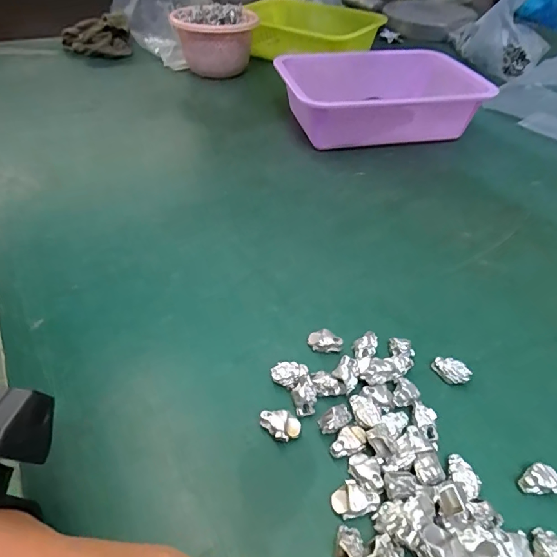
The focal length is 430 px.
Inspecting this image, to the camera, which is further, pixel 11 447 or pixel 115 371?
pixel 115 371

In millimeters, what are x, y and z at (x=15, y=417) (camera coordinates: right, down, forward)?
(-111, 59, 181)

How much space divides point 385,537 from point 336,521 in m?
0.029

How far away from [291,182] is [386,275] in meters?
0.178

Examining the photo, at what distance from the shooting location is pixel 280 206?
479 mm

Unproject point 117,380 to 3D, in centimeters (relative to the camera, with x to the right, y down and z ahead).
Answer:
(-11.4, 7.2, 30.3)

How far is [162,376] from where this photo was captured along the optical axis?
0.309m

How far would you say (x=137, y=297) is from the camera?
1.197 ft

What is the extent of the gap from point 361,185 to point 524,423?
1.014ft

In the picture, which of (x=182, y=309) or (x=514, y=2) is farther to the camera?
(x=514, y=2)

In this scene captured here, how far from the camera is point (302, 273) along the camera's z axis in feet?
1.304

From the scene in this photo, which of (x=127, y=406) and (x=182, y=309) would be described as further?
(x=182, y=309)

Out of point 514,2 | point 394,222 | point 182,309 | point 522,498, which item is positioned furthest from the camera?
point 514,2

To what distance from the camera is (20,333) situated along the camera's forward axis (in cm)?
32.3

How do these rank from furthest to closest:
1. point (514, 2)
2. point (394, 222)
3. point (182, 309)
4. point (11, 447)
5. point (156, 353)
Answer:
point (514, 2) → point (394, 222) → point (182, 309) → point (156, 353) → point (11, 447)

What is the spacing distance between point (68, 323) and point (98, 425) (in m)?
0.096

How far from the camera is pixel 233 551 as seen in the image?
0.224 metres

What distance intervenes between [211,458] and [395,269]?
0.781ft

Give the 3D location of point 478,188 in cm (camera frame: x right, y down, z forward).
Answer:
(24.2, -10.9, 51.7)

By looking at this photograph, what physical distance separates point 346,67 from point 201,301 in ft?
1.534

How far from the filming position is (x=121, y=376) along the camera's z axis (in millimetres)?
305

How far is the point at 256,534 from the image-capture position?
9.05 inches

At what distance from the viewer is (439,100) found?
541 millimetres
